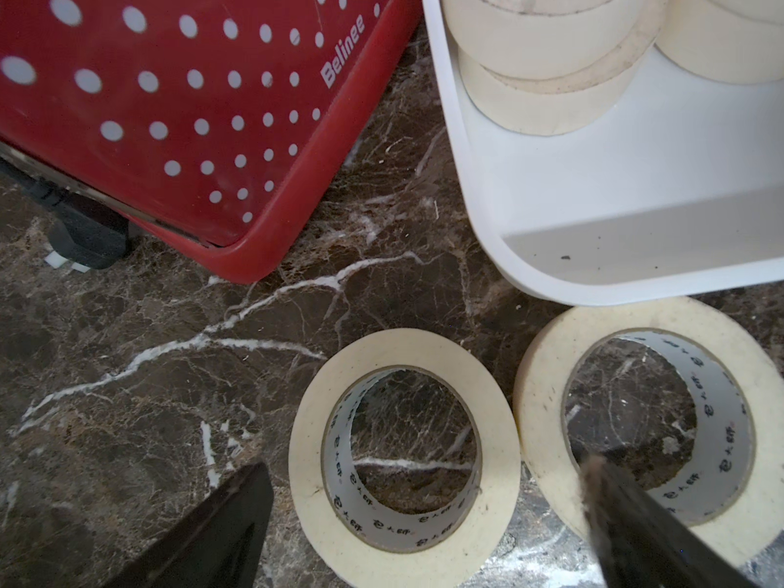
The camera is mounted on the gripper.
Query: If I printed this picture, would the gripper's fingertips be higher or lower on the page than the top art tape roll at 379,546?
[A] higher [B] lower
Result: A
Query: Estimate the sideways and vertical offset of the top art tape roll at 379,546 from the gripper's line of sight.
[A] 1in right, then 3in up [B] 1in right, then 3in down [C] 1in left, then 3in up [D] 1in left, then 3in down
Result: D
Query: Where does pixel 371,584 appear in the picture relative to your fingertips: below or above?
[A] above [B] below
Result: B
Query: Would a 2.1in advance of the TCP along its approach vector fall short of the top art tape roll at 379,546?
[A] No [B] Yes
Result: A
